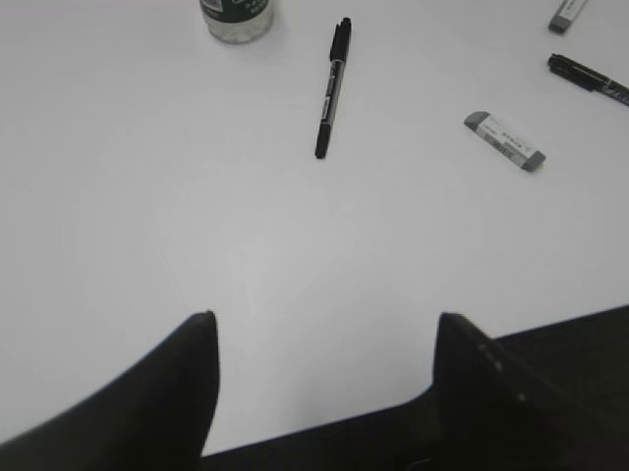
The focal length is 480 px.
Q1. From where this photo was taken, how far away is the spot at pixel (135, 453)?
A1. Approximately 0.071 m

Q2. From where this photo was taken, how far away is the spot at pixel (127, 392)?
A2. Approximately 0.082 m

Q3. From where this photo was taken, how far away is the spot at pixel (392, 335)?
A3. Approximately 0.319 m

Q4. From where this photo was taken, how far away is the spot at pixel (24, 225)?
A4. Approximately 0.357 m

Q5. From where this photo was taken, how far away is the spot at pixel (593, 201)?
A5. Approximately 0.356 m

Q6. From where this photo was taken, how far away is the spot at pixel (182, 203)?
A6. Approximately 0.362 m

